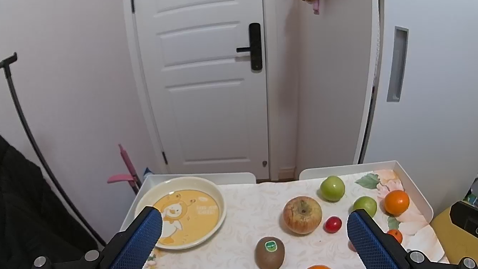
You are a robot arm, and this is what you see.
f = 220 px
Measured from the camera, the large apple is 0.36 m away.
The large apple is approximately 0.07 m in width.
Of the kiwi and the yellow bowl, nearest the camera position is the kiwi.
